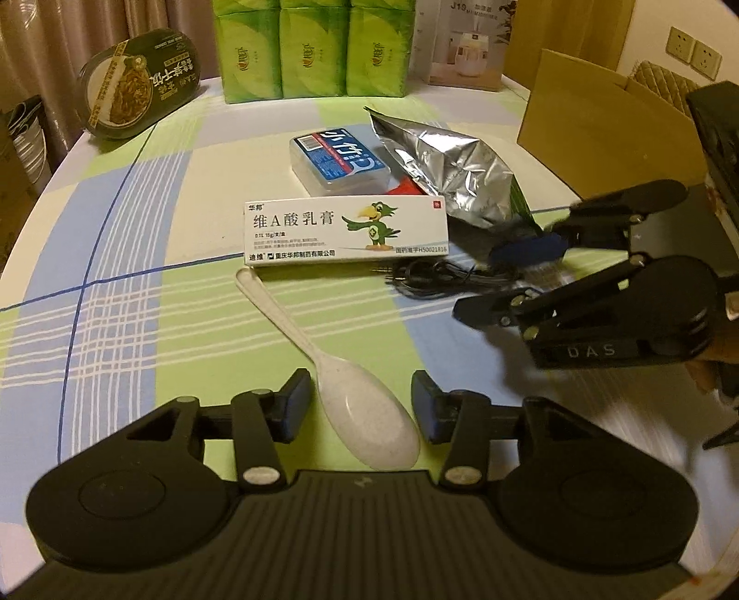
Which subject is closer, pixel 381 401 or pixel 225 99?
pixel 381 401

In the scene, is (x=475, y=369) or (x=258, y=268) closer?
(x=475, y=369)

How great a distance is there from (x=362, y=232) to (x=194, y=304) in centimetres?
11.0

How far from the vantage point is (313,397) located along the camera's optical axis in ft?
0.514

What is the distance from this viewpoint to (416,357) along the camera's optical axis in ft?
0.588

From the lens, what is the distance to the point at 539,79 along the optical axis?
0.921 ft

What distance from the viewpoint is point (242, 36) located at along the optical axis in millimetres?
308

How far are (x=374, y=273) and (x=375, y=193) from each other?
63 mm

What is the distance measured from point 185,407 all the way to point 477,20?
56.7cm

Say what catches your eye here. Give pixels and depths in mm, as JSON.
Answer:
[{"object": "checked tablecloth", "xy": [139, 277], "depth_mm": 199}, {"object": "white spoon", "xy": [365, 425], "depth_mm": 137}, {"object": "cardboard box", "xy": [601, 116], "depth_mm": 230}, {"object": "dark noodle bowl", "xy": [134, 83], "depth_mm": 294}, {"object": "white medicine box", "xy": [347, 229], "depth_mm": 196}]

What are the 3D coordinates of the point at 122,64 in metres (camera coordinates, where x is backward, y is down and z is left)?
(-0.266, -0.276, 0.289)

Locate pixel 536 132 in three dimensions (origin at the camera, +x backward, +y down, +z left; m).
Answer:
(-0.319, -0.180, -0.192)

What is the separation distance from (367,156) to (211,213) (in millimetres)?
126

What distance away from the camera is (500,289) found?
207mm

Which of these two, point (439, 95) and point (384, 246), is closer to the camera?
point (384, 246)

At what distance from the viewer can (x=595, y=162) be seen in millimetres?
260

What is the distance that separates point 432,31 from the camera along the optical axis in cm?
39.5

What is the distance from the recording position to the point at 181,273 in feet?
0.669
